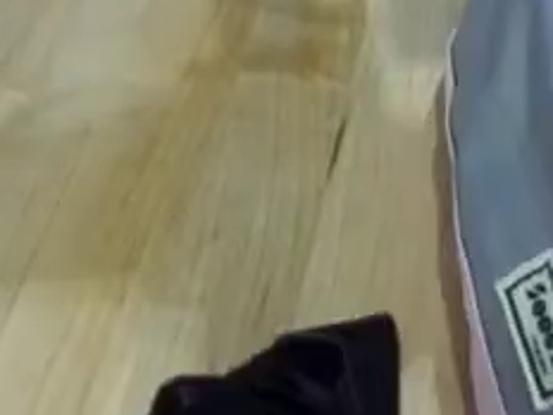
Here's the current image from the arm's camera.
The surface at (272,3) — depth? 0.379 meters
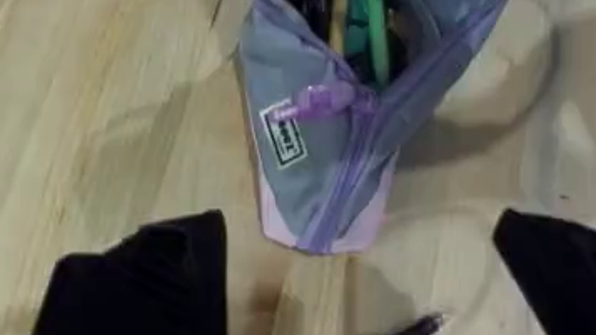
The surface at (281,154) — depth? 0.355 meters
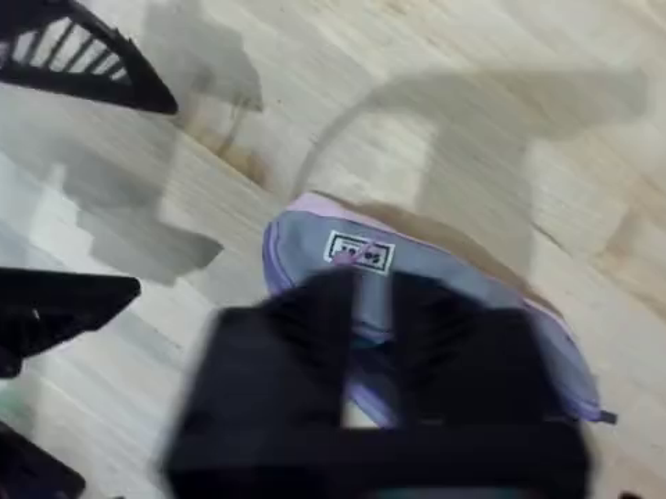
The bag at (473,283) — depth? 0.292 meters
